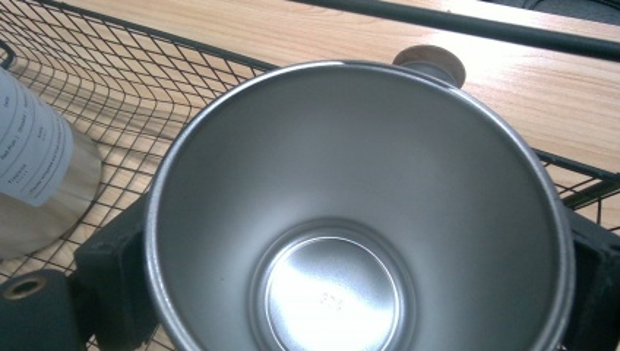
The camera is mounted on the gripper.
camera-to-tumbler at column 35, row 176 distance (centimetres) = 15.1
pixel column 382, row 225 behind pixel column 388, row 104 (depth) (centimetres) = 2.1
more remote of pixel column 53, row 208 and the steel cup at column 351, row 220 = pixel column 53, row 208
